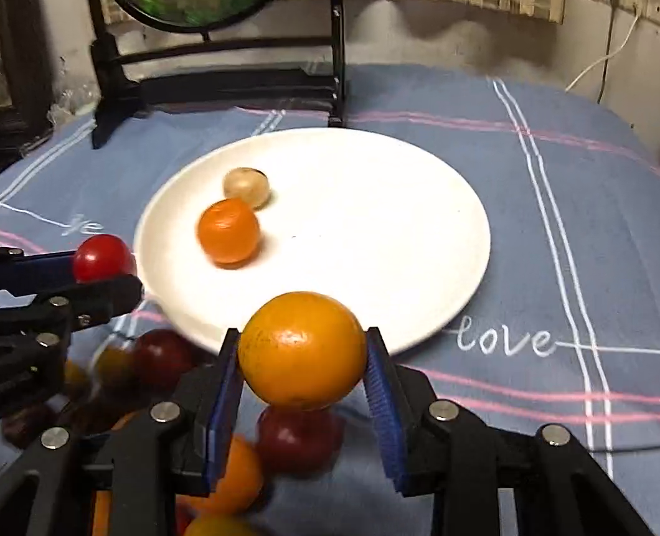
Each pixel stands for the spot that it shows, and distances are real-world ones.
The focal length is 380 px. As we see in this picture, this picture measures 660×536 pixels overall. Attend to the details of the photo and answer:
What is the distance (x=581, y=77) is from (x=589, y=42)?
113mm

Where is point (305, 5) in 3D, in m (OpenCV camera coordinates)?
(-0.059, -0.733, 0.891)

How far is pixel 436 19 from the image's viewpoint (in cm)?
85.0

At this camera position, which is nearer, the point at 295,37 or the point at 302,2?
the point at 295,37

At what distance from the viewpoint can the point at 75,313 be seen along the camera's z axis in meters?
0.118

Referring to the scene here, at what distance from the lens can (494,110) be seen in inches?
16.70

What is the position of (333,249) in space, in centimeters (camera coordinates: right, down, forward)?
(0.3, -1.4, 27.9)

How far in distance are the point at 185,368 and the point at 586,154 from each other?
0.443 m

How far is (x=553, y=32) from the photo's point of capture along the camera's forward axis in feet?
2.510

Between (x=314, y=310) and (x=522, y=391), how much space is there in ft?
0.508

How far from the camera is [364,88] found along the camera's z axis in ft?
1.618

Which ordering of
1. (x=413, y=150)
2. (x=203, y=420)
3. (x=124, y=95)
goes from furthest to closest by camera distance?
1. (x=124, y=95)
2. (x=413, y=150)
3. (x=203, y=420)

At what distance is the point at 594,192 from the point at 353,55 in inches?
34.74

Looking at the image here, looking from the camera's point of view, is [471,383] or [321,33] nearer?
[471,383]

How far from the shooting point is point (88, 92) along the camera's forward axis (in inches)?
45.77

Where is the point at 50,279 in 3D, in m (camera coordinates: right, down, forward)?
(-0.130, 0.008, 0.144)

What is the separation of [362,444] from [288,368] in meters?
0.108

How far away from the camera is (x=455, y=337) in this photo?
0.226 meters

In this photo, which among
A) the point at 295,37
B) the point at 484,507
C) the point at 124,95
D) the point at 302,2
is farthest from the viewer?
the point at 302,2

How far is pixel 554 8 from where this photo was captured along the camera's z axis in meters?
0.629

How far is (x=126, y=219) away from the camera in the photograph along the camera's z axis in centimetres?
31.5

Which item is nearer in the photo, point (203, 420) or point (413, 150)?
point (203, 420)

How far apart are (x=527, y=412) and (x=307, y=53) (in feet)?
3.483
